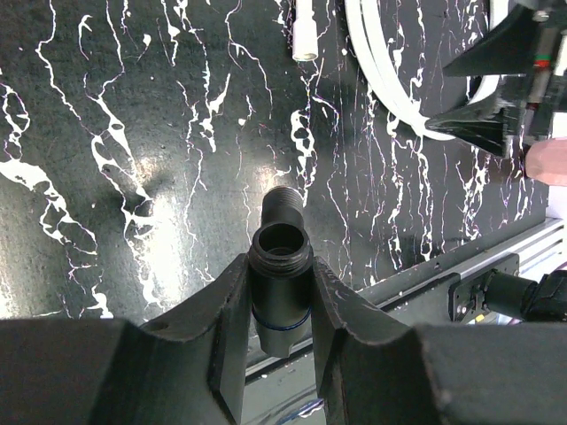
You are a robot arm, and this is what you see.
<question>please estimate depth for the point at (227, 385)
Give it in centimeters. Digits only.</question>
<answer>7.4</answer>
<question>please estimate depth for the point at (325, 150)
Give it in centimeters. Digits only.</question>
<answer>34.4</answer>
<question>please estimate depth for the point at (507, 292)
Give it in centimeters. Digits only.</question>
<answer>50.5</answer>
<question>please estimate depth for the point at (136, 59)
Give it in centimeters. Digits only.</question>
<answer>24.1</answer>
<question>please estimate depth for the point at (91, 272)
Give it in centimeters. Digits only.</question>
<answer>24.2</answer>
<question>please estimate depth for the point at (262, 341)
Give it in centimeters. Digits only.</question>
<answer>15.0</answer>
